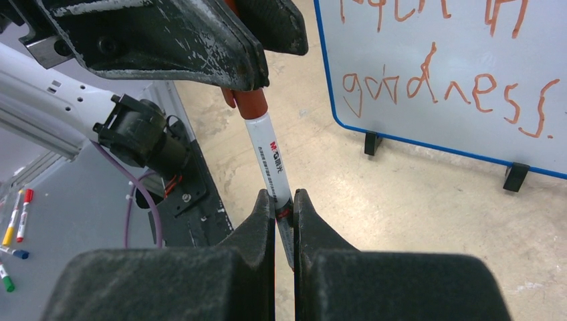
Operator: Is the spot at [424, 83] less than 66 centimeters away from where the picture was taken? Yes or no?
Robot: Yes
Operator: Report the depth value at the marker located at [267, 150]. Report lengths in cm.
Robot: Around 11.6 centimeters
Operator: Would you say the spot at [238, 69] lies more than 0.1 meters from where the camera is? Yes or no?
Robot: No
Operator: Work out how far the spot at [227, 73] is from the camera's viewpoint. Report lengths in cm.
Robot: Around 8.0 centimeters
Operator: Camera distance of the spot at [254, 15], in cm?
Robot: Around 8.7 centimeters
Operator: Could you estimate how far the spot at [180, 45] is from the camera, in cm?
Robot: Around 8.6 centimeters
